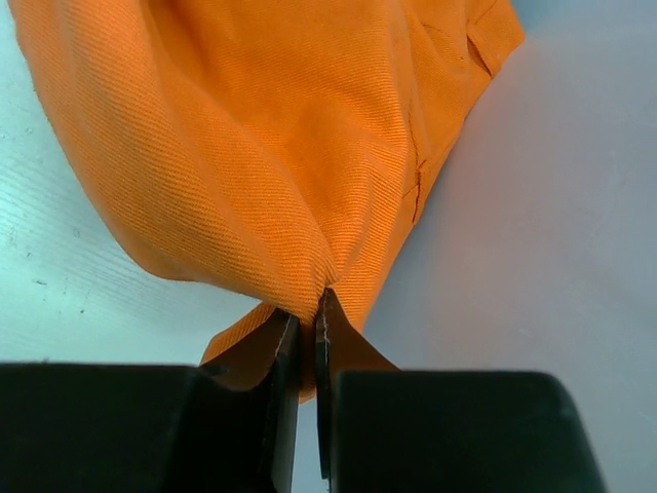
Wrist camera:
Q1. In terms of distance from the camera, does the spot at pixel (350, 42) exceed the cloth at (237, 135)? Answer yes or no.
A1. Yes

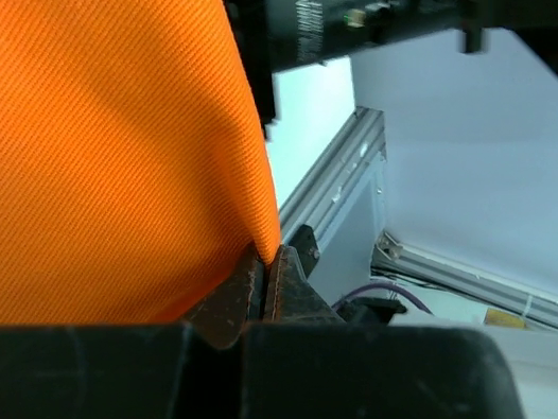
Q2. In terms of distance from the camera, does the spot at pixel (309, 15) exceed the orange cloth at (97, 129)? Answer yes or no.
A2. Yes

